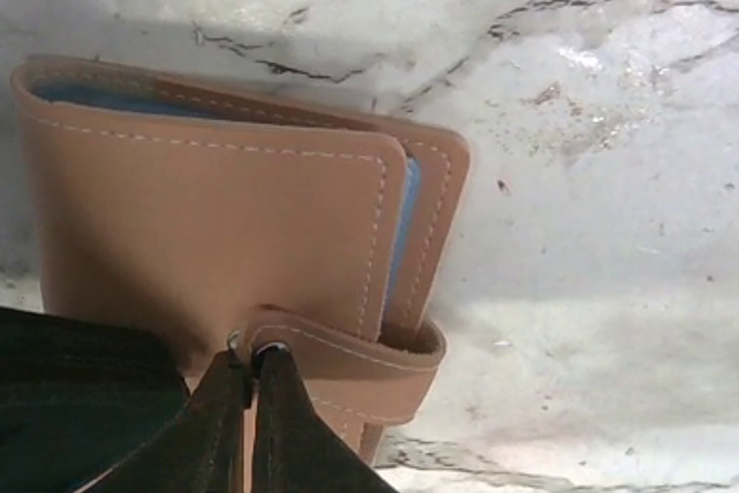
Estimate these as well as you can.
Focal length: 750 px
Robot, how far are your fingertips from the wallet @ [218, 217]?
Roughly 3.3 centimeters.
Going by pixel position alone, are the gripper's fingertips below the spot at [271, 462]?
No.
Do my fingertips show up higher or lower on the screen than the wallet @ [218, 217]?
Lower.
